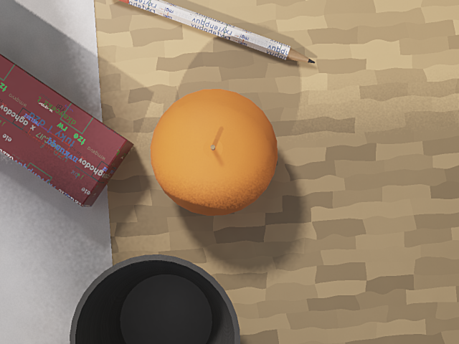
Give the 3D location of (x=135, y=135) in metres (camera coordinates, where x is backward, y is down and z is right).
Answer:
(-0.544, -0.024, -0.060)

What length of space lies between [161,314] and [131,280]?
0.122 feet

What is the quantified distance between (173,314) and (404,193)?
6.47 inches

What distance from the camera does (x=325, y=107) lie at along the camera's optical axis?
54.5 centimetres

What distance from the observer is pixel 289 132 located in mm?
544

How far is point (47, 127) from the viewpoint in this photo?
0.507m

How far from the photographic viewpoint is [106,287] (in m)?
0.476

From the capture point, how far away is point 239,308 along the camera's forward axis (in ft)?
1.768

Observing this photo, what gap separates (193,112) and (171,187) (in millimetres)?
45

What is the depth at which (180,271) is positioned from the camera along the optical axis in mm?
497

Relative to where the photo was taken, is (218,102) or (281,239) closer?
(218,102)

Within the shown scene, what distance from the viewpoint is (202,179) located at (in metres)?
0.476

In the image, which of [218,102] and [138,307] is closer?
[218,102]

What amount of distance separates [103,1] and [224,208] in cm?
16.2

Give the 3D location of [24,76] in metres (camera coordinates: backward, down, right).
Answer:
(-0.508, -0.057, -0.123)

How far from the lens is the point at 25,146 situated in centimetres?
50.7

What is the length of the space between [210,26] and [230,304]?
184 millimetres

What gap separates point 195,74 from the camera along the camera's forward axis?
1.790 feet

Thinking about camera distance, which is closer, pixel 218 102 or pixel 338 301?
pixel 218 102

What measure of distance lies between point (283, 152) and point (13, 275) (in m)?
0.188

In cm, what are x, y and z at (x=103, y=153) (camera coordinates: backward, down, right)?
(-50.6, -1.1, -7.5)
